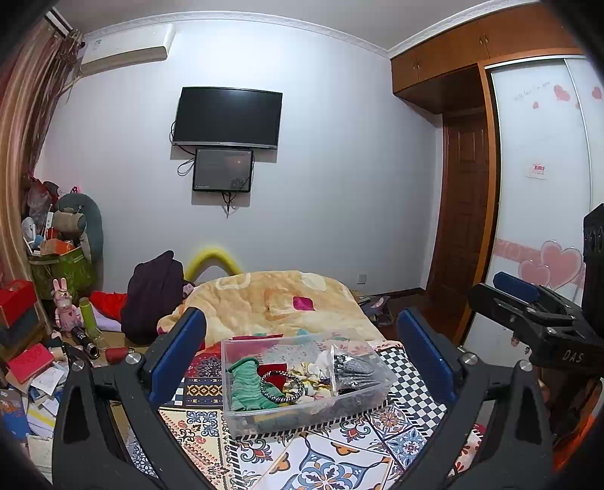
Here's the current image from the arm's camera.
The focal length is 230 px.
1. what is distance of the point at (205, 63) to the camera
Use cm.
about 122 centimeters
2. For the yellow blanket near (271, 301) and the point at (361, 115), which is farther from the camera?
the point at (361, 115)
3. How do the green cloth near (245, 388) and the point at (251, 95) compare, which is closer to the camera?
the green cloth near (245, 388)
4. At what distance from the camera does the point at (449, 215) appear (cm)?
about 201 centimeters
